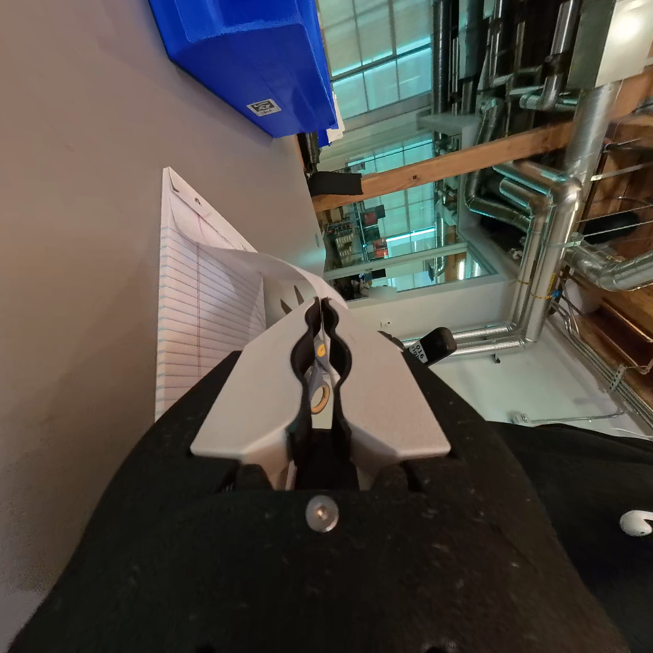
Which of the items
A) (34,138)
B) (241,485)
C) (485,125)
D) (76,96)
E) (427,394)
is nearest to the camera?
(241,485)

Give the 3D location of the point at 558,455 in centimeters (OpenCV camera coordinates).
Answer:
(21.5, 12.0, 25.4)

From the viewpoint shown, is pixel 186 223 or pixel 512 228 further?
pixel 512 228

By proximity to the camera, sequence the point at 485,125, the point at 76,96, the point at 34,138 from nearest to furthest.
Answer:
1. the point at 34,138
2. the point at 76,96
3. the point at 485,125

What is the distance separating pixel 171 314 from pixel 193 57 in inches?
7.72

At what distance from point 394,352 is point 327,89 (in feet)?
1.094

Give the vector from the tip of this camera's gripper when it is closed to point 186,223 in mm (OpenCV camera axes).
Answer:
(-96, -56, 35)

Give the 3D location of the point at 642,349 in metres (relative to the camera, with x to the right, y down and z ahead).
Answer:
(2.694, 0.199, 2.338)

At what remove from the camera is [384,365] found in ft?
0.294

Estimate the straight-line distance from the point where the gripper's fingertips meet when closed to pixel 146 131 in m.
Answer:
0.155

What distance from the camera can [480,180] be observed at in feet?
11.980

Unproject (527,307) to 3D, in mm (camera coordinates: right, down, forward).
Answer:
(2044, -192, 2784)

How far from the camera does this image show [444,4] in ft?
14.676

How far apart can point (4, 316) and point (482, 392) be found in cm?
329.8

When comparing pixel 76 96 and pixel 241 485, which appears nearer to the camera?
pixel 241 485

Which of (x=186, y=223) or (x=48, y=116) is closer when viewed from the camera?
(x=48, y=116)

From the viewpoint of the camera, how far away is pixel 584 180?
2223 millimetres

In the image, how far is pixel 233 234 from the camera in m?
0.248

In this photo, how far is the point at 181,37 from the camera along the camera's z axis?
19.2 centimetres

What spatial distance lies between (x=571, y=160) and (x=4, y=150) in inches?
126.02

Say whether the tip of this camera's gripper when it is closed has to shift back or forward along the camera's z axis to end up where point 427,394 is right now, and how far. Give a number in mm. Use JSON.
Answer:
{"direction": "back", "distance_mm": 73}

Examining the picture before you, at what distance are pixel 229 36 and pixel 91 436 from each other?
251 mm

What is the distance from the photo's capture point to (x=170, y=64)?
20.4 cm

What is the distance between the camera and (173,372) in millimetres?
157

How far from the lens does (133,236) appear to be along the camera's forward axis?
0.147 metres

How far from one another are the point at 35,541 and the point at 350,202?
304.5 cm

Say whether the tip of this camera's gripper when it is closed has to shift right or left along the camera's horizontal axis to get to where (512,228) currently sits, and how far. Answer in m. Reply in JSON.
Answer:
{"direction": "right", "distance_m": 2.406}
